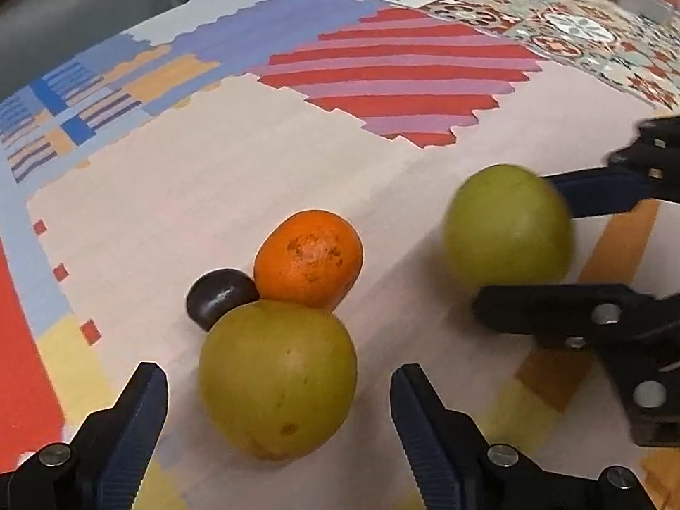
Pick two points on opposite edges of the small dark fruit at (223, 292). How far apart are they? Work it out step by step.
True span ~ 2.6 cm
Edges: (188, 314), (249, 276)
Span in pixels = sqrt((249 - 188)**2 + (314 - 276)**2) = 72 px
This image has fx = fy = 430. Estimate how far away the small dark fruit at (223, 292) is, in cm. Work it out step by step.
Distance from the camera = focal length * true span / span in pixels = 430 * 2.6 / 72 = 15.5 cm
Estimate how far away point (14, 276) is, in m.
0.215
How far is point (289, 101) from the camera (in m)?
0.277
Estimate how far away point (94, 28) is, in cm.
48.2
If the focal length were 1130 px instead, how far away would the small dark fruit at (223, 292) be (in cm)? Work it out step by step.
Distance from the camera = focal length * true span / span in pixels = 1130 * 2.6 / 72 = 40.8 cm
